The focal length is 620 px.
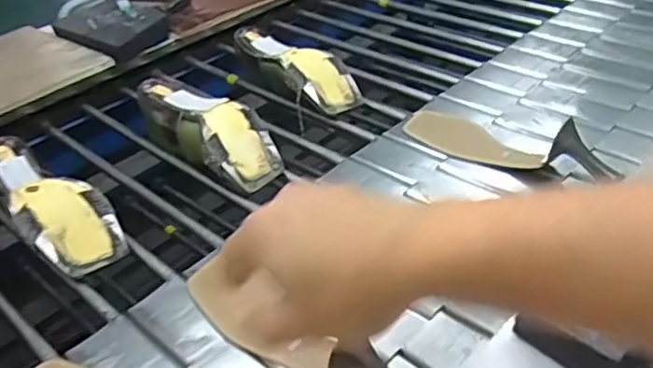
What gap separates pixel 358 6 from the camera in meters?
1.181

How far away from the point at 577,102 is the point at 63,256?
66.3cm

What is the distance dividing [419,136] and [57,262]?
44.2 cm

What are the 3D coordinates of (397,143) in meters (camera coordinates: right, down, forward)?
(0.089, -0.051, 0.774)

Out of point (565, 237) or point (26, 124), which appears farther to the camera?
point (26, 124)

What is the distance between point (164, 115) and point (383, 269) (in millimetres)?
564

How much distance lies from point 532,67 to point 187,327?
0.633 meters

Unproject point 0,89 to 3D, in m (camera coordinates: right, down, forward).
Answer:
(-0.450, -0.131, 0.854)

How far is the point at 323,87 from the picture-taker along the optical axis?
2.725 feet

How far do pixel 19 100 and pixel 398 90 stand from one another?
52.9cm

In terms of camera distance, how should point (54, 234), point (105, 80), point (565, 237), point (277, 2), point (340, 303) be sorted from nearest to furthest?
1. point (565, 237)
2. point (340, 303)
3. point (54, 234)
4. point (105, 80)
5. point (277, 2)

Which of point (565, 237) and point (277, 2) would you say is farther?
point (277, 2)

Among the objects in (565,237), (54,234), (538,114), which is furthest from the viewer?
(538,114)

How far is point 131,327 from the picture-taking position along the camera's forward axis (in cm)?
56.0

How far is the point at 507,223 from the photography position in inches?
10.01

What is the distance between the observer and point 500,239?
25.4 cm

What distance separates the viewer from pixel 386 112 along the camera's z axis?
2.759 feet

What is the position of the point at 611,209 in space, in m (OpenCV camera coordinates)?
(0.111, 0.010, 0.242)

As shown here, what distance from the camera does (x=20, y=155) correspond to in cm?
70.3

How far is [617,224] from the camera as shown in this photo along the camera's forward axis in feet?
0.774

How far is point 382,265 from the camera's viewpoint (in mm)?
280

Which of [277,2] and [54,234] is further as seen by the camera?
[277,2]

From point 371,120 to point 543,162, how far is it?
24.7 centimetres
